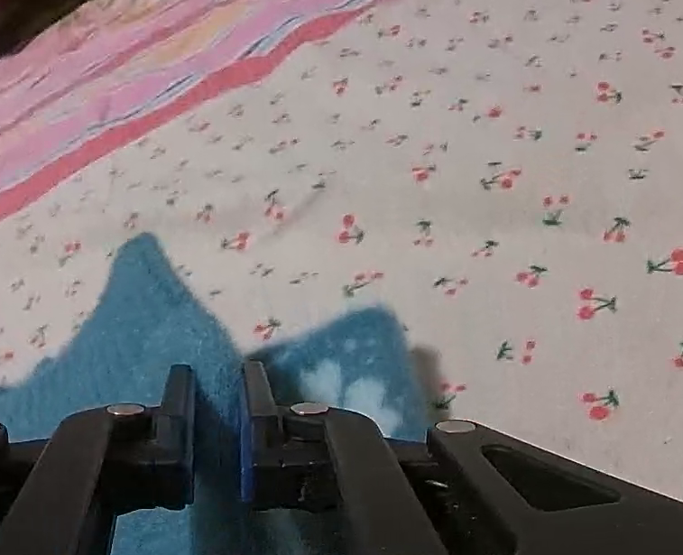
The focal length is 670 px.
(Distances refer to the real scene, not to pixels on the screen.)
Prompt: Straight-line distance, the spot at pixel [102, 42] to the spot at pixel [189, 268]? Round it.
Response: The Euclidean distance from the spot at pixel [102, 42] to the spot at pixel [189, 268] measures 51 centimetres.

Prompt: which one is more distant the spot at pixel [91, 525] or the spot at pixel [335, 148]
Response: Between the spot at pixel [335, 148] and the spot at pixel [91, 525], the one that lies farther from the camera is the spot at pixel [335, 148].

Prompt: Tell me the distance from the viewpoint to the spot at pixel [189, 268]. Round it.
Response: The depth at the spot at pixel [189, 268] is 33 centimetres.

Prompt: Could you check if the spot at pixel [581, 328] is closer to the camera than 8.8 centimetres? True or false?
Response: False

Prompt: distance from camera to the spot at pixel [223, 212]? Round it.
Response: The distance from the camera to the spot at pixel [223, 212] comes out to 35 centimetres.

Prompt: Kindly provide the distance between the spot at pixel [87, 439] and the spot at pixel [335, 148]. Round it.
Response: The straight-line distance between the spot at pixel [87, 439] and the spot at pixel [335, 148] is 29 centimetres.

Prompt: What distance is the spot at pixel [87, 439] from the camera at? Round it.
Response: The spot at pixel [87, 439] sits 8 centimetres from the camera.

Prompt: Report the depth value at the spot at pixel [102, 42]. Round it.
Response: In this image, the depth of the spot at pixel [102, 42] is roughly 72 centimetres.

